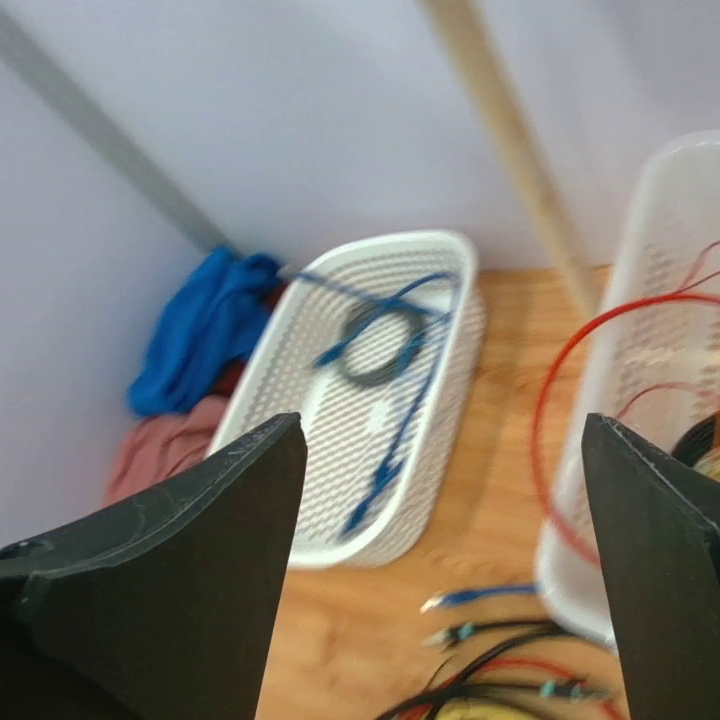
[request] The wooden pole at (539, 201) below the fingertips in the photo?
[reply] No.
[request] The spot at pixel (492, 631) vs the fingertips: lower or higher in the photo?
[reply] In the photo, the spot at pixel (492, 631) appears lower than the fingertips.
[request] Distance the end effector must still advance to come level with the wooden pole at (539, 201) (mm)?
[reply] That'd be 249mm.
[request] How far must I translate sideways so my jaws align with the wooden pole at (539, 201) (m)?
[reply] Probably 0.059m right.
